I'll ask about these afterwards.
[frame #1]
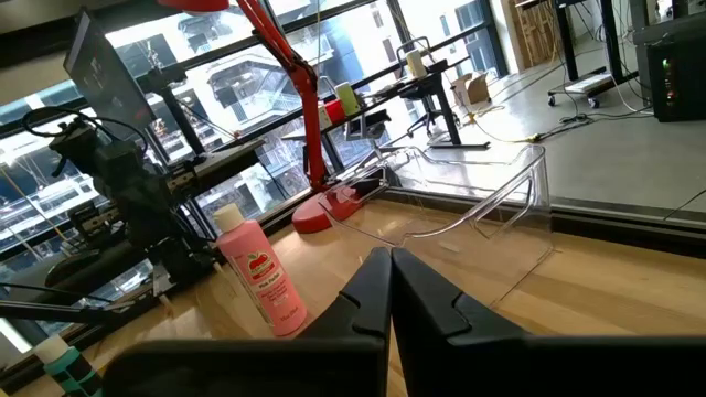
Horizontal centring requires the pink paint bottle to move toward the right.
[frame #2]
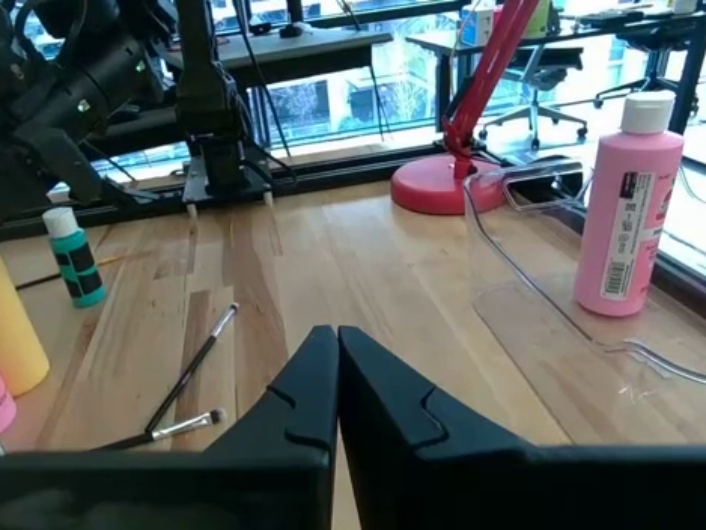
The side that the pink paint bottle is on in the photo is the right.
